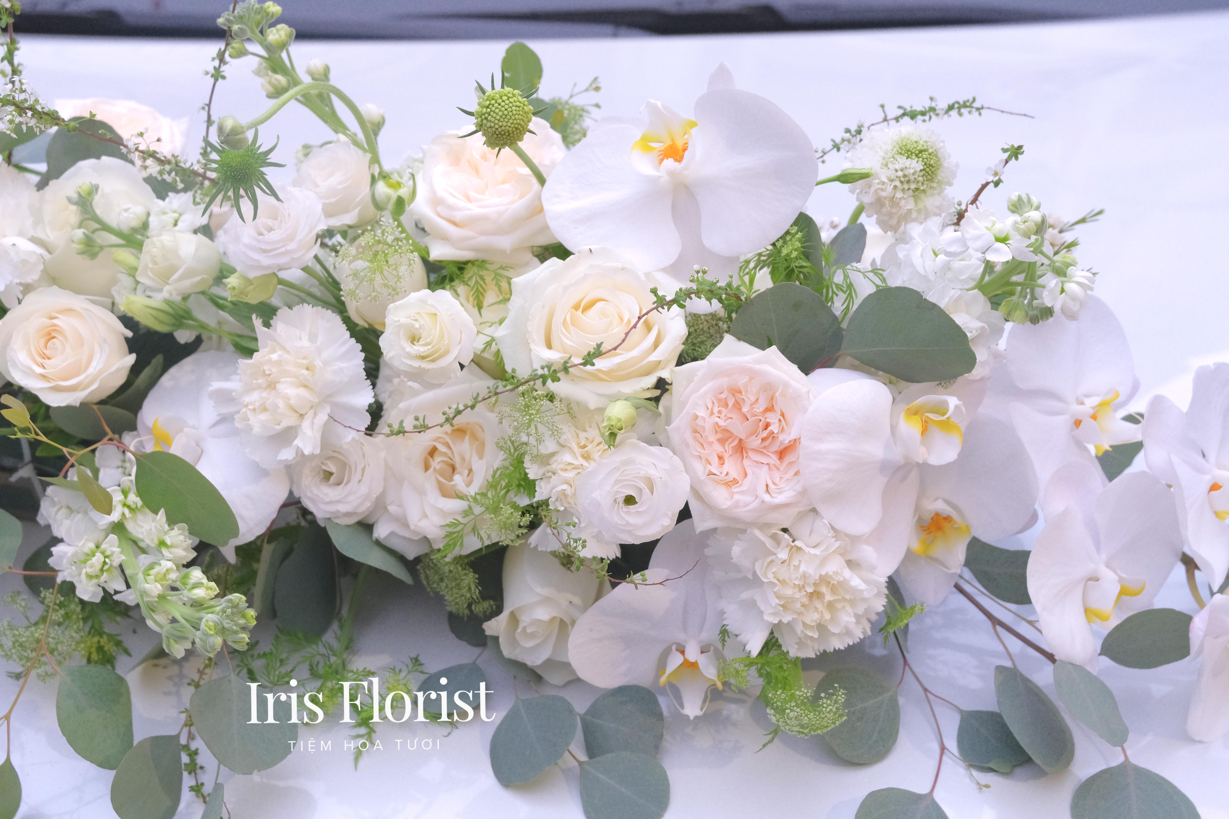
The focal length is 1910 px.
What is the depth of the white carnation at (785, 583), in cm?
83.5
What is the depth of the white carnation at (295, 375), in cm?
80.0
